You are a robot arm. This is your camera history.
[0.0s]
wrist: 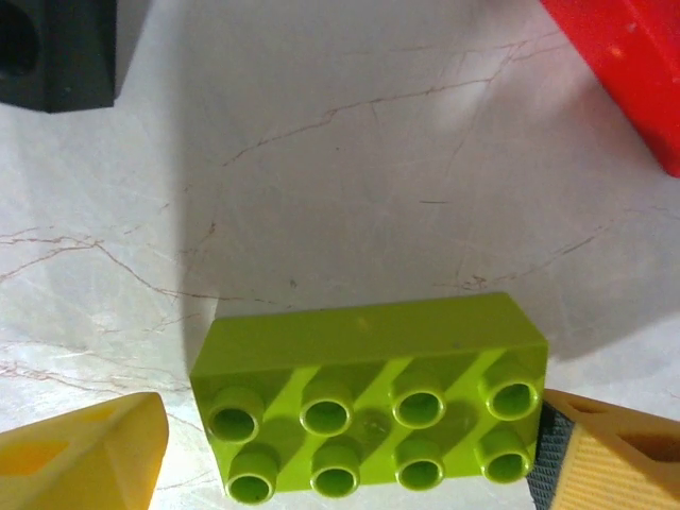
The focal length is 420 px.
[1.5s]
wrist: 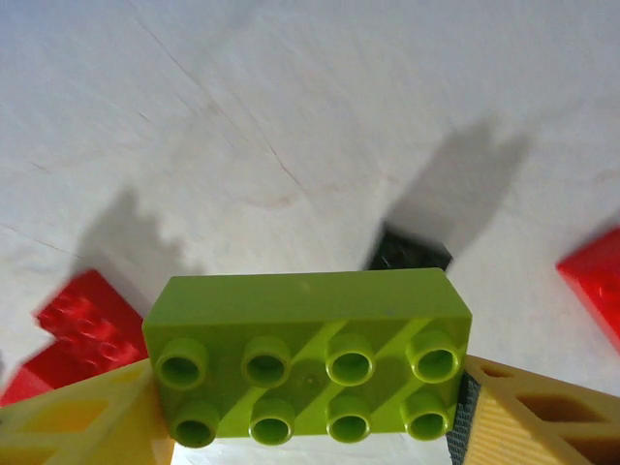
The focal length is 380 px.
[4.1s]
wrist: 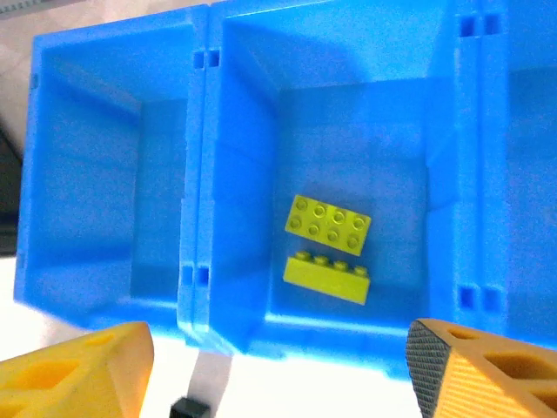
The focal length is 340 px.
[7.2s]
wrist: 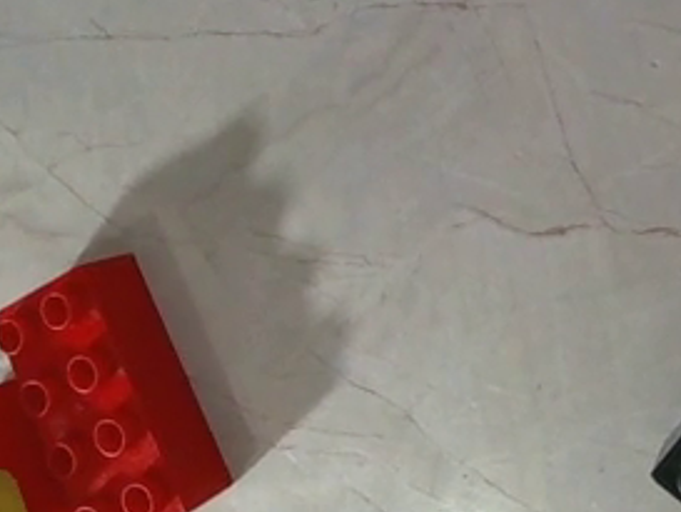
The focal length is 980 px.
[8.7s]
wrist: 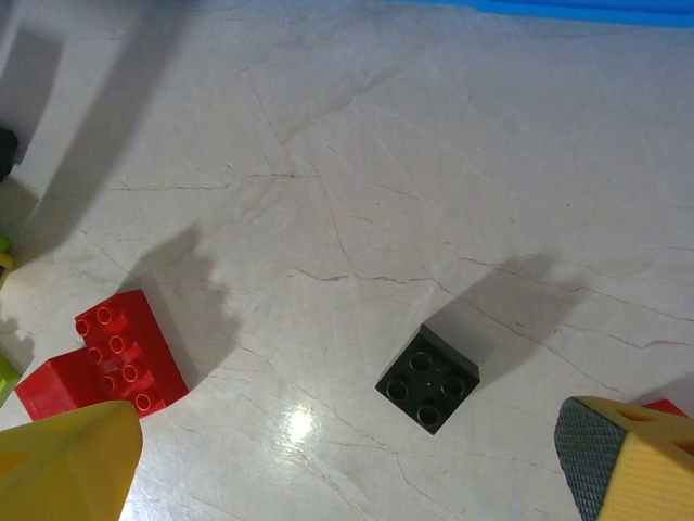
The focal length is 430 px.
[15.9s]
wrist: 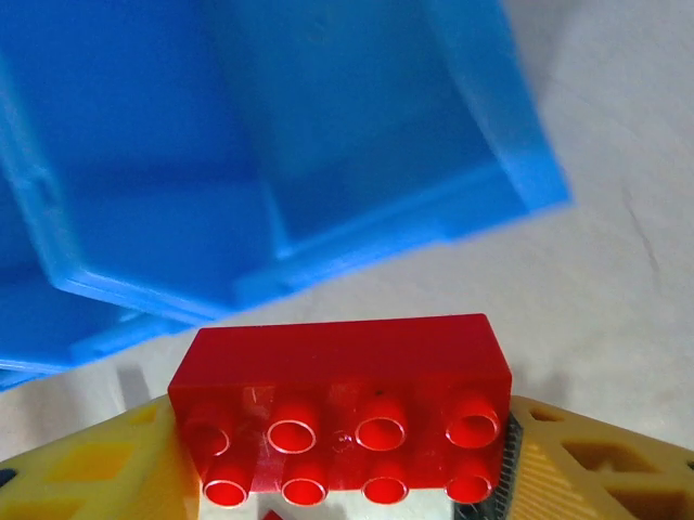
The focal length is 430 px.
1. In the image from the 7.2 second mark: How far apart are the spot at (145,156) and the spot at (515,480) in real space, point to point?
I get 12.1cm.
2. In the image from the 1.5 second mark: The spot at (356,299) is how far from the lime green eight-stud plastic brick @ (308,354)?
About 1.5cm apart.
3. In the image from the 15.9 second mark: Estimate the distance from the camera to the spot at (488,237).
About 18.8cm from the camera.
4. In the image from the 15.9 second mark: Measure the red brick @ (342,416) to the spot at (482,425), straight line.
Somewhere around 2.5cm.
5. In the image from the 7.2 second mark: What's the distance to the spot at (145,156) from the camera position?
Its depth is about 25.6cm.
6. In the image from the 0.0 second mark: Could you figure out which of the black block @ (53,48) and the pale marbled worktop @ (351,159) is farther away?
It would be the pale marbled worktop.
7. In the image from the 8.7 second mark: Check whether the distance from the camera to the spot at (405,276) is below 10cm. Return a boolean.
false
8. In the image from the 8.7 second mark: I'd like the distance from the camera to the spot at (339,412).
21.1cm, roughly.
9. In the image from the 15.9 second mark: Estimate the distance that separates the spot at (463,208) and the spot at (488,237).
~5.9cm
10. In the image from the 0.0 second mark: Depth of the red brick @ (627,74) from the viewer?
6.5cm.
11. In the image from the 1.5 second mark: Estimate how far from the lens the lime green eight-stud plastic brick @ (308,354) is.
Around 7.6cm.
